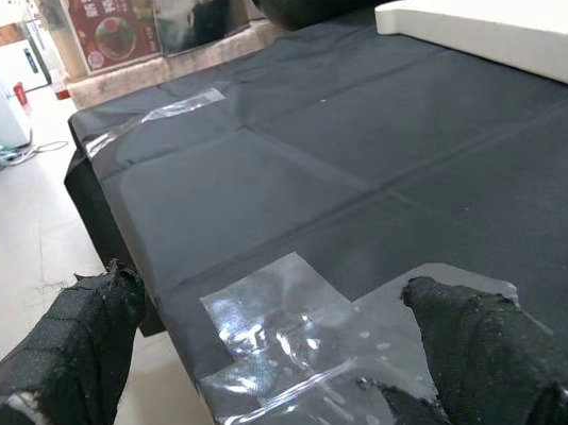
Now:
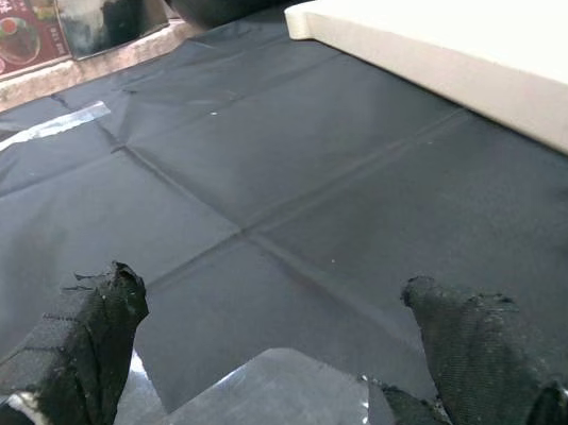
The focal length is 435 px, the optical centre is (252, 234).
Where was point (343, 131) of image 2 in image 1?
[454, 115]
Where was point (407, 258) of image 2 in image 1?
[534, 208]
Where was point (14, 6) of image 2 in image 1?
[117, 7]
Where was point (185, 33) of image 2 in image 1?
[267, 34]
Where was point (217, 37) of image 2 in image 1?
[307, 36]
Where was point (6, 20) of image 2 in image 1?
[109, 20]
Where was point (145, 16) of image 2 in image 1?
[230, 17]
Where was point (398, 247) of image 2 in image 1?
[524, 200]
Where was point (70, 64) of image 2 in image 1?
[161, 60]
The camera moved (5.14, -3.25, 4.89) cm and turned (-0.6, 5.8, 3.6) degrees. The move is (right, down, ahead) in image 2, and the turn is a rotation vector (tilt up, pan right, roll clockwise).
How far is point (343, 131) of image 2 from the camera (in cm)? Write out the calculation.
Match in image 1: (454, 115)
Lens distortion: small
Corrected for the turn = (454, 115) rotated by (0.6, -5.8, -3.6) degrees = (396, 104)
Disparity in x = 396 − 343 = 53 px
Pixels from centre = 396 − 252 = 144 px
Depth = (focal length × move right − pixels from centre × move ahead) ÷ disparity = (435 × 5.14 − 144 × 4.89) ÷ 53 = (2235.9 − 704.16) ÷ 53 = 1531.74 ÷ 53 = 28.9 cm
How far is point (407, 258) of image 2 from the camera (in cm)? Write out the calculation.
Match in image 1: (534, 208)
Lens distortion: small
Corrected for the turn = (534, 208) rotated by (0.6, -5.8, -3.6) degrees = (473, 190)
Disparity in y = 190 − 258 = -68 px
Pixels from centre = 190 − 234 = -44 px
Depth = (focal length × move down − pixels from centre × move ahead) ÷ disparity = (435 × (-3.25) − (-44) × 4.89) ÷ (-68) = (-1413.75 − (-215.16)) ÷ (-68) = -1198.59 ÷ (-68) = 17.6 cm
